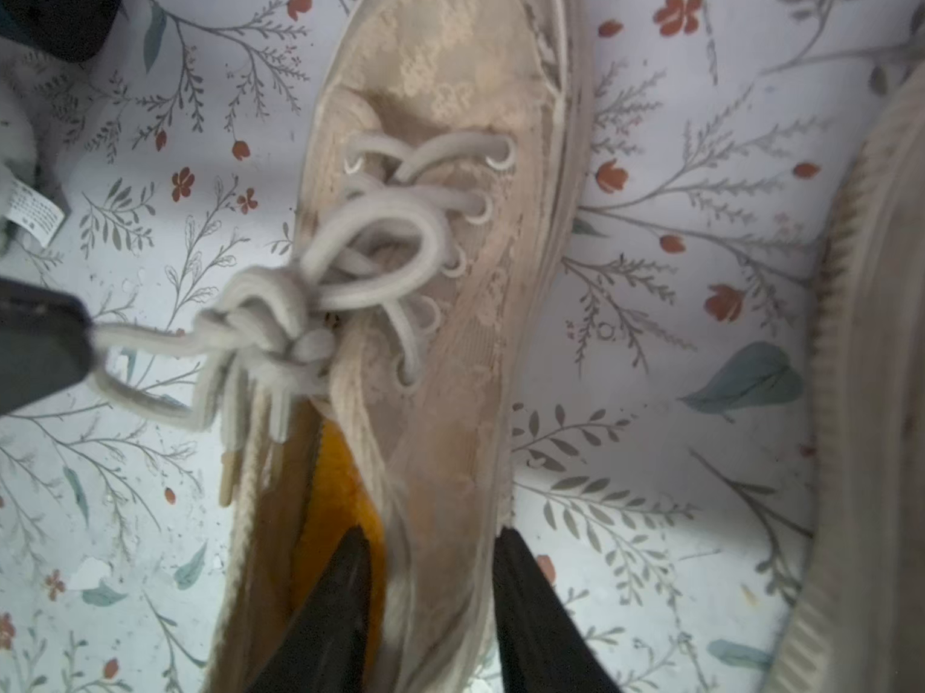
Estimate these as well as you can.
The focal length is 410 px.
- wrist-cam vertical offset from the gripper's centerline to the shoelace: Up 51mm
- fingertip plane to the shoelace: 7mm
- gripper lateral delta to the shoelace: Left 34mm
- lateral gap from the fingertips to the shoe seen at (905, 611): Right 99mm
